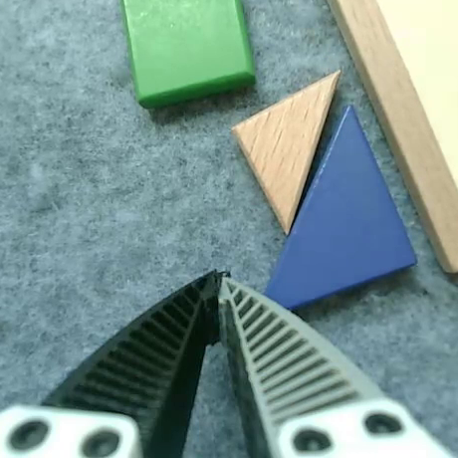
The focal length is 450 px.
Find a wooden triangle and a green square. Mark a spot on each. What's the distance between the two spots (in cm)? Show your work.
Wooden triangle: at (278, 138), depth ~ 12.4 cm
Green square: at (189, 47), depth ~ 12.9 cm
Difference in the image plane ~ 3.7 cm
Depth difference = 12.9 - 12.4 = 0.5 cm
Total distance = sqrt(difference in the image plane**2 + depth difference**2) = sqrt(3.7**2 + 0.5**2) = 3.7 cm
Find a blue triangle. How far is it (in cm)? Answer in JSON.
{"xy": [346, 241], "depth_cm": 12.0}
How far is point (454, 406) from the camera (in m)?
0.12
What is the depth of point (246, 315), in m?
0.11
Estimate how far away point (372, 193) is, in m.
0.12
